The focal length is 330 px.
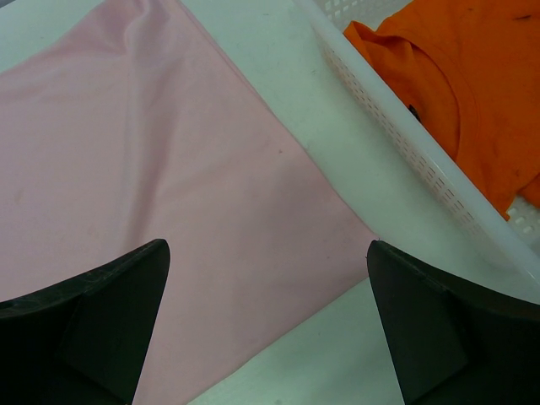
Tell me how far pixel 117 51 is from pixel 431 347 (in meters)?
0.452

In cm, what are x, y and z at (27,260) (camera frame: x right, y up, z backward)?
(-24.5, -6.0, -33.4)

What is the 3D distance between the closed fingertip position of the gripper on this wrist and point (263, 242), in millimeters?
162

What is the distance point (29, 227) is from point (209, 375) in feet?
0.801

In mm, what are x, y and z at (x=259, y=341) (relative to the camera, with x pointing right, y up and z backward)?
(-8, -120, -284)

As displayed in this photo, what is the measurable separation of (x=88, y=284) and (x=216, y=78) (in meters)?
0.326

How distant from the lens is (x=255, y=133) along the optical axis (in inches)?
13.64

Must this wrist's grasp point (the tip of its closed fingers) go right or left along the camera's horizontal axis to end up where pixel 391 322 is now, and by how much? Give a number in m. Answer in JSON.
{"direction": "right", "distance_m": 0.047}

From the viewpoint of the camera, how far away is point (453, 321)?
0.078 meters

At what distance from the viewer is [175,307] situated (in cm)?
30.2

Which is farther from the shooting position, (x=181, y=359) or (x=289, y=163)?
(x=289, y=163)

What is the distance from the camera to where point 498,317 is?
6.3 centimetres

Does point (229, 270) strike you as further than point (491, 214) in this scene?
Yes

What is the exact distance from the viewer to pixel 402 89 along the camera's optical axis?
0.318 metres

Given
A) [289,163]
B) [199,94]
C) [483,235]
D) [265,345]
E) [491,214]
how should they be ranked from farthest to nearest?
[199,94], [289,163], [265,345], [483,235], [491,214]

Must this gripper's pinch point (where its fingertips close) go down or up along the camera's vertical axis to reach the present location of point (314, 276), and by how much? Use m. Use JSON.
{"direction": "down", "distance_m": 0.048}

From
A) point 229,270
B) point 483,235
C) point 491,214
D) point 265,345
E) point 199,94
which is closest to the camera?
point 491,214

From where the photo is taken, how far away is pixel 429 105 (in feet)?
1.003

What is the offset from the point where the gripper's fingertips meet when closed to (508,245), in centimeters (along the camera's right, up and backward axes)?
(14.1, -0.7, -3.9)

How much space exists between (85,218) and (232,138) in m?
0.173

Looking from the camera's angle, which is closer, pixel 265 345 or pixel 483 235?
pixel 483 235

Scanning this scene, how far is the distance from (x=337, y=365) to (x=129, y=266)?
22.3 cm

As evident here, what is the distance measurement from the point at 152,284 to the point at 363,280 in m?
0.207

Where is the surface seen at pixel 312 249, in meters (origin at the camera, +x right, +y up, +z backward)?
(0.040, -0.044, -0.303)

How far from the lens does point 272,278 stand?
29.9 centimetres

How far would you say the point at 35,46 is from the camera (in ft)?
1.402

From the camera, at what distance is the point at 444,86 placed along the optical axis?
12.24 inches
